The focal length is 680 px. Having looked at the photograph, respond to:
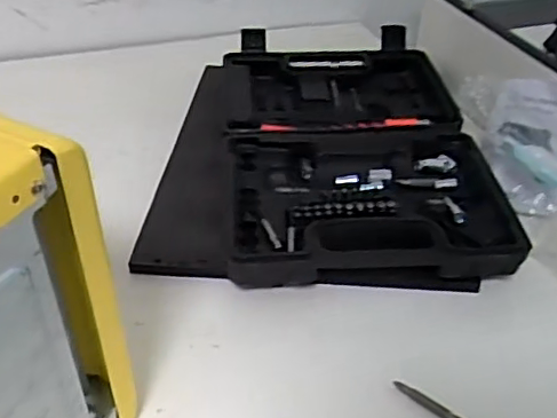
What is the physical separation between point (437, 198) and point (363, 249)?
0.107 meters

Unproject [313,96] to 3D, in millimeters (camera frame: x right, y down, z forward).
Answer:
(35, -109, 670)

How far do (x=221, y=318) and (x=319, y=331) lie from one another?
0.218 ft

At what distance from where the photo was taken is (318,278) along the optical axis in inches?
18.07

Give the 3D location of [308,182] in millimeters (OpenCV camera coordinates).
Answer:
(24, -21, 560)

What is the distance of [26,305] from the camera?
0.909ft

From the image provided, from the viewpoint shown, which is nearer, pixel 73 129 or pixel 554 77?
pixel 554 77

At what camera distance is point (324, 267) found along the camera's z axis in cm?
45.9

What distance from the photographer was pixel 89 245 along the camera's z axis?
30.5 cm

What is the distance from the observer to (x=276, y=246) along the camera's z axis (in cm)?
46.5

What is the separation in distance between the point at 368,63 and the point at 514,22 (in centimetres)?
26.6

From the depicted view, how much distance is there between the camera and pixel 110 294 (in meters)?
0.329

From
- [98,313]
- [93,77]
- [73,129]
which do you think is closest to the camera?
[98,313]

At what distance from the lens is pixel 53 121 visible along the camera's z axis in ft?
2.193

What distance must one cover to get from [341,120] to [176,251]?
0.211 meters

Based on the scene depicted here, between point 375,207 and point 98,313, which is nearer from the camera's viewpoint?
point 98,313

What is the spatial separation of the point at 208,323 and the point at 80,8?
473 millimetres

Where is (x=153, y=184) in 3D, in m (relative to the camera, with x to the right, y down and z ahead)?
(-0.104, -0.020, 0.572)

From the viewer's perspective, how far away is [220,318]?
1.500 ft

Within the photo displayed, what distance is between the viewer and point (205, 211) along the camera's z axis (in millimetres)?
524

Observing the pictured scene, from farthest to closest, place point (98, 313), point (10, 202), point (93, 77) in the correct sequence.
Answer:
point (93, 77), point (98, 313), point (10, 202)

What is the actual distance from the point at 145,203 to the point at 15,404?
278 millimetres
